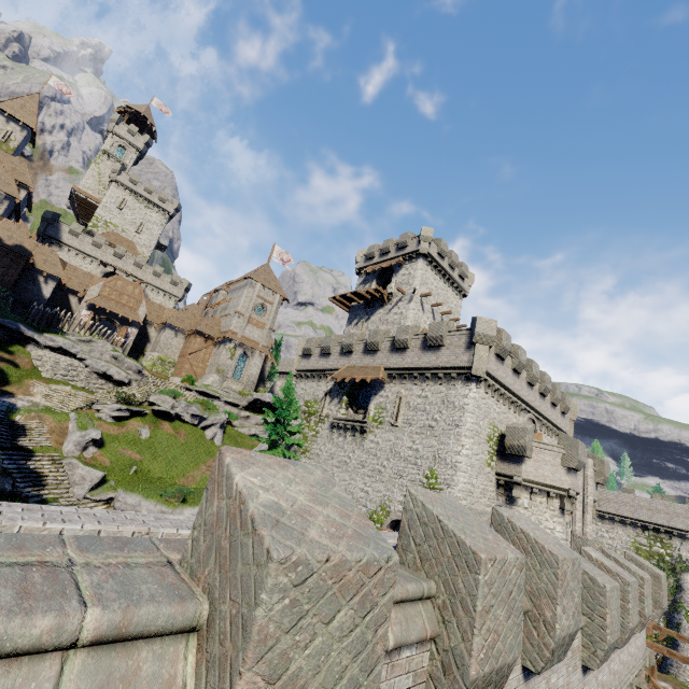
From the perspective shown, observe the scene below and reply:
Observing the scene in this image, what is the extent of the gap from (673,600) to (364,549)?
53.5m

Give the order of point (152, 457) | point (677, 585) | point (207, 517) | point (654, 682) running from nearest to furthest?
point (207, 517), point (654, 682), point (152, 457), point (677, 585)

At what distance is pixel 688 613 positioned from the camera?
3434cm

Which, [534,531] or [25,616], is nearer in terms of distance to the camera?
[25,616]

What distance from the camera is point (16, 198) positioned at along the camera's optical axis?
36062 mm

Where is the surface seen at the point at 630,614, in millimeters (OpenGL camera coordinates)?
(8115, -7657, -9781)

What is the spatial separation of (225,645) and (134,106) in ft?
289

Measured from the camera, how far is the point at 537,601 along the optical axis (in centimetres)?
584

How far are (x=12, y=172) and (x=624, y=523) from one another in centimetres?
8088

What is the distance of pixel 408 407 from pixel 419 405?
915 millimetres

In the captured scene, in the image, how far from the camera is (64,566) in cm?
236

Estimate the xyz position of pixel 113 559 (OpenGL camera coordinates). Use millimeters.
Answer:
(-1787, -1662, -2666)

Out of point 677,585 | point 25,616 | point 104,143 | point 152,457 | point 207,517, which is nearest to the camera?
point 25,616

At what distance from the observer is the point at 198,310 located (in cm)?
7100

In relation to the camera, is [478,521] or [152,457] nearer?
[478,521]

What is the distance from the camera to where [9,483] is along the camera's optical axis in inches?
760

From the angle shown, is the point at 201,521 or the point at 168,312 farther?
the point at 168,312

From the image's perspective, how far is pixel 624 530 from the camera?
40312 millimetres

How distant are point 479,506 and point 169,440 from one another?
1016 inches

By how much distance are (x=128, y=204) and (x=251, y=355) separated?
39488 millimetres

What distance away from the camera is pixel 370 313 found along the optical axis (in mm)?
40656

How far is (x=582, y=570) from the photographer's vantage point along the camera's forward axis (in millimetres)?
8578

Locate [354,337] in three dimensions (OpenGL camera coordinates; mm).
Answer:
(922, 631, -31062)
